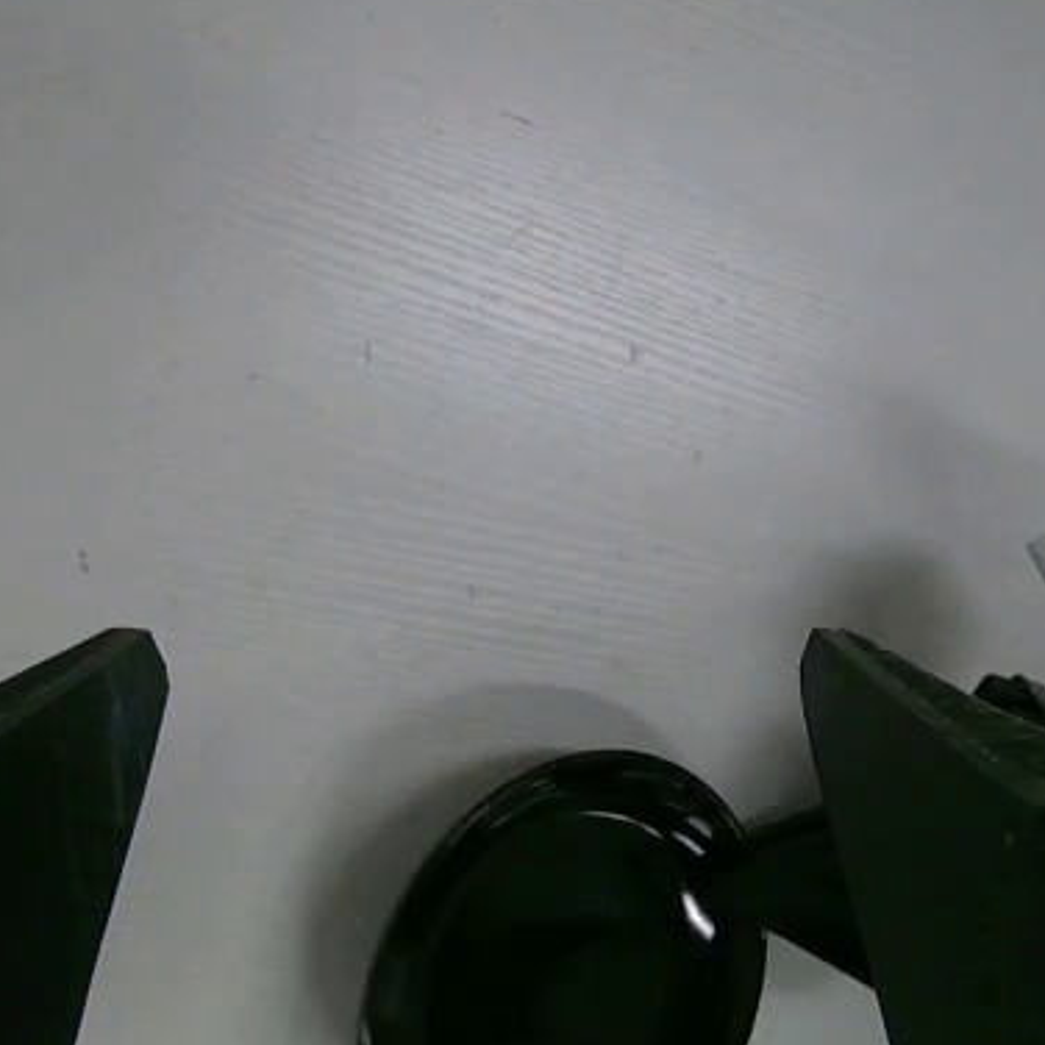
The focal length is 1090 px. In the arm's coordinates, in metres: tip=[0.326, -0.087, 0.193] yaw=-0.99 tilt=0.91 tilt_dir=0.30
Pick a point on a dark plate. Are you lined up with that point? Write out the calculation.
Dark plate: at (562, 1001)
Where the gripper would land if it went straight down: (290, 571)
Offset right in the image: about 0.084 m
Offset up in the image: about -0.140 m
Image right, in the arm's axes = (cos(yaw), sin(yaw)) = (cos(-0.99), sin(-0.99)) = (0.549, -0.836)
Image up, in the arm's axes = (-sin(yaw), cos(yaw)) = (0.836, 0.549)
Move = offset right * image right + offset up * image up = 0.084 * (0.549, -0.836) + (-0.140) * (0.836, 0.549) = (-0.071, -0.147) m
Goal = tip + move = (0.326, -0.087) + (-0.071, -0.147) = (0.255, -0.234) m
Distance to move = sqrt((-0.071)^2 + (-0.147)^2) = 0.163 m
Lined up (within 0.02 m)? 0.163 >= 0.02, so no
